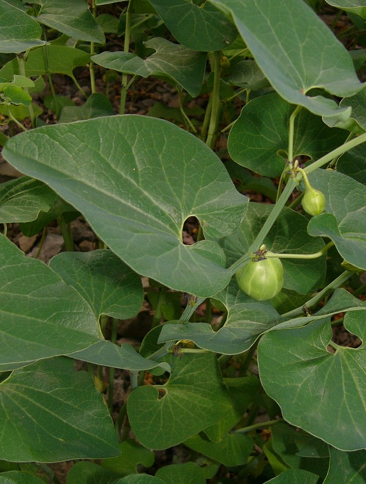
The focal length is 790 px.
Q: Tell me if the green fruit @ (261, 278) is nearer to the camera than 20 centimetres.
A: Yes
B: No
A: B
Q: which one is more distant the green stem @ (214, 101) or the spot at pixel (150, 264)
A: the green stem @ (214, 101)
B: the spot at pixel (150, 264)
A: A
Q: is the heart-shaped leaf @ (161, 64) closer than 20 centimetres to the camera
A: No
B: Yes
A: A
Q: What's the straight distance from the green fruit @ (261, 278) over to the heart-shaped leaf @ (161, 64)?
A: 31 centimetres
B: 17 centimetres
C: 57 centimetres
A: B
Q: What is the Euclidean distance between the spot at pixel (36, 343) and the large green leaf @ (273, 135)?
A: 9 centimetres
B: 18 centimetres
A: B
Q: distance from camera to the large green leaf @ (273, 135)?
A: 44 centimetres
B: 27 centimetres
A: A
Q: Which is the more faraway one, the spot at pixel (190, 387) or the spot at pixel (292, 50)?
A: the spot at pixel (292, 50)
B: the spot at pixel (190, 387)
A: B
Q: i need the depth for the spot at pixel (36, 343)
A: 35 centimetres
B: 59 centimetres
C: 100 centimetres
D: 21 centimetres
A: A
